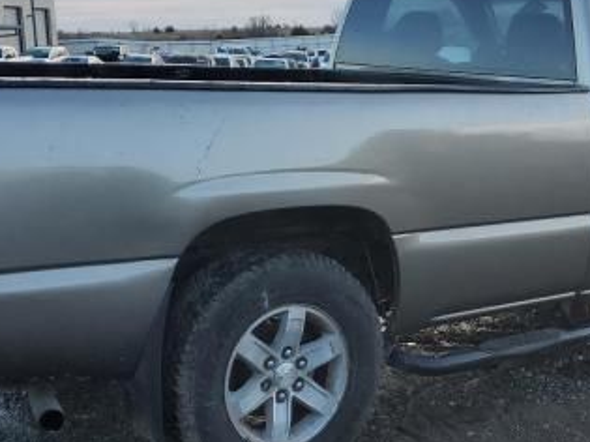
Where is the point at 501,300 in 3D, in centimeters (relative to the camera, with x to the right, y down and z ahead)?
(87, 34, 415)

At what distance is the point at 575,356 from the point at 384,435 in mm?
1446

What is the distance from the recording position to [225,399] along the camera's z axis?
342 cm

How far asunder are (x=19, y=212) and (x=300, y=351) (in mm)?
1163

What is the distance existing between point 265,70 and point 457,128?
157 cm

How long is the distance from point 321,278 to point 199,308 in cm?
47

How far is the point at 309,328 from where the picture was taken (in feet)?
11.9

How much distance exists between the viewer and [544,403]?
4485mm

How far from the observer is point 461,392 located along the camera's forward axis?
15.2 ft

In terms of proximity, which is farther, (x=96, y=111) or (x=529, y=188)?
(x=529, y=188)

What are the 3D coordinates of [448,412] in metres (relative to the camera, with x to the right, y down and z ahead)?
(0.69, 0.86, 4.40)

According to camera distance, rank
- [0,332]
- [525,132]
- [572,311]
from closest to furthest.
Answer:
1. [0,332]
2. [525,132]
3. [572,311]

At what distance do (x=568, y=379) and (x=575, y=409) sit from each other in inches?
15.3

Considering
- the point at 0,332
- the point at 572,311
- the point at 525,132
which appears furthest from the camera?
the point at 572,311

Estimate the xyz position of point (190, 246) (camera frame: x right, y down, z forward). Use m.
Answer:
(-0.35, 0.09, 3.33)

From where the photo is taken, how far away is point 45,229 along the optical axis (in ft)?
9.77

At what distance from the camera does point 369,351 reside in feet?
12.1

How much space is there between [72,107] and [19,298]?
1.94 ft

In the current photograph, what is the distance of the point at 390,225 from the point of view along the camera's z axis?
3685 mm

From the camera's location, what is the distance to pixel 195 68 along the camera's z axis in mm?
5416

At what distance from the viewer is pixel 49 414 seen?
3.30m

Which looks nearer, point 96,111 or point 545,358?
point 96,111

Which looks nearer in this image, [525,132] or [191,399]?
[191,399]
